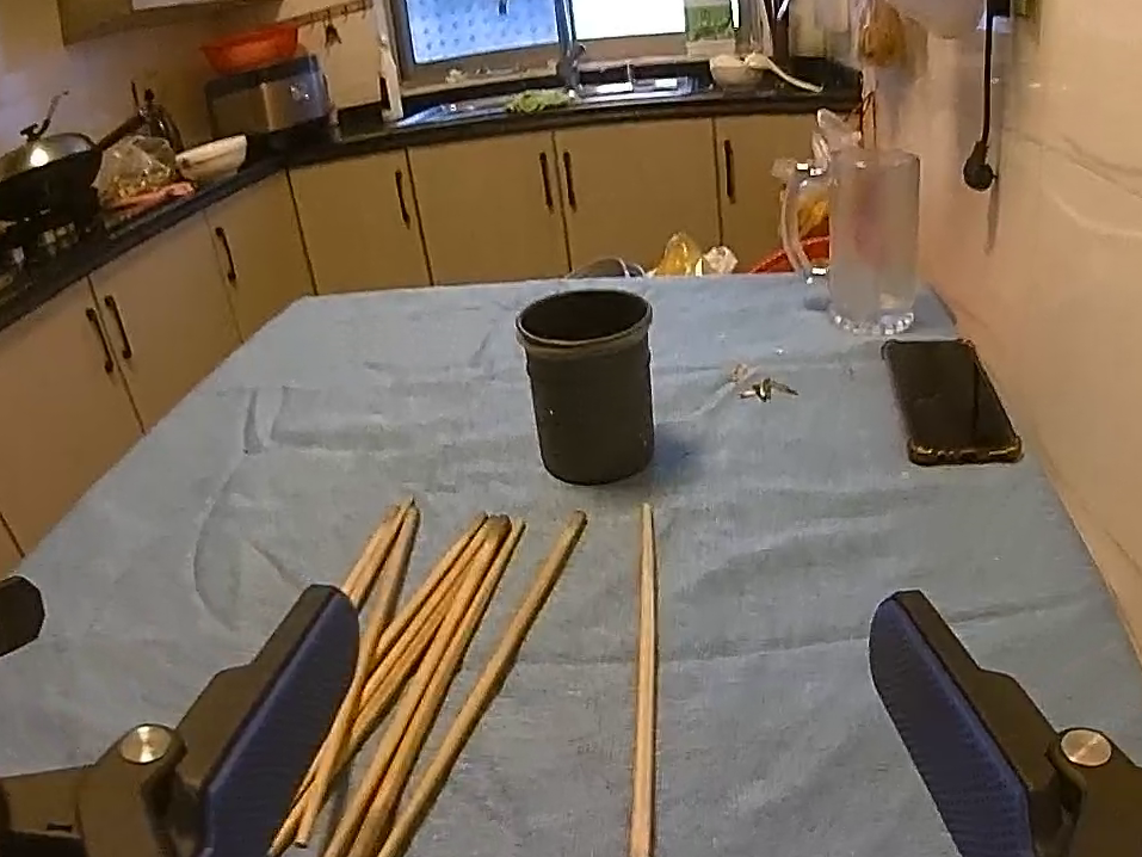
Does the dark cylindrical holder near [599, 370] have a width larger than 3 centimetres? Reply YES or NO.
YES
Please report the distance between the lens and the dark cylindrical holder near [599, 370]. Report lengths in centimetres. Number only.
41.7
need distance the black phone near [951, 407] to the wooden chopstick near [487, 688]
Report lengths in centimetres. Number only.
35.7
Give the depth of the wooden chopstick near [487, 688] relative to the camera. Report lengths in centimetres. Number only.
31.3
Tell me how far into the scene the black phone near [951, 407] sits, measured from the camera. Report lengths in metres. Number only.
0.474
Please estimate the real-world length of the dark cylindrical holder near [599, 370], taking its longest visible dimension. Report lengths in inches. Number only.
4.9
